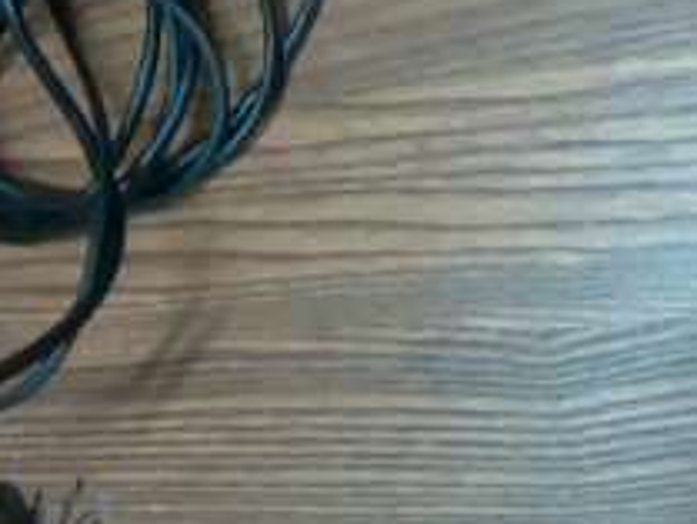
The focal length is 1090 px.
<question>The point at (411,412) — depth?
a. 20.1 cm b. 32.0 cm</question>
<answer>b</answer>
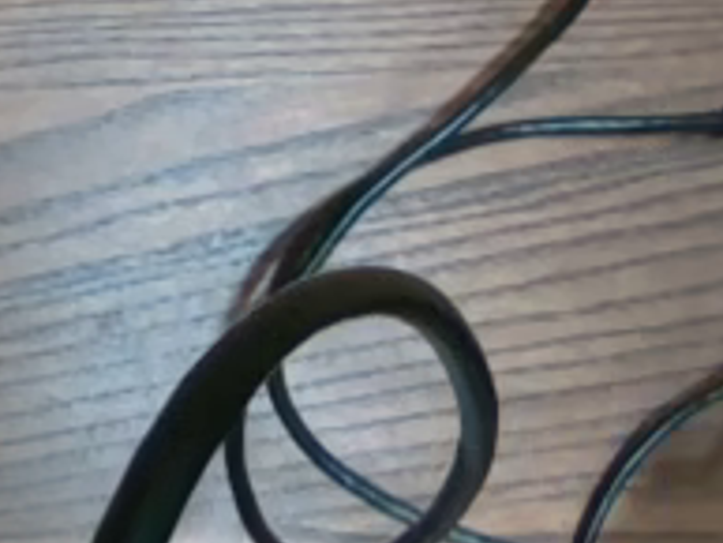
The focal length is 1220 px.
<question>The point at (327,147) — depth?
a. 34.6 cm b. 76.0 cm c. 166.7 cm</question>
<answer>a</answer>
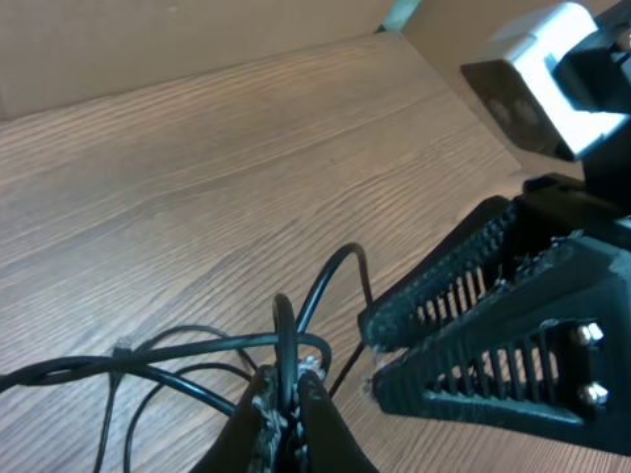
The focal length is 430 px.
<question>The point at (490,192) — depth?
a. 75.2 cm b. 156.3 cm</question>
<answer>a</answer>
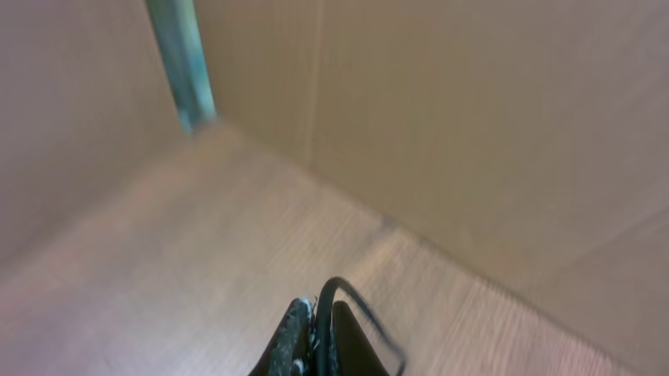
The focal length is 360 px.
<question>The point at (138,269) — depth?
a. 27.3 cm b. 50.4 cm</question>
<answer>b</answer>
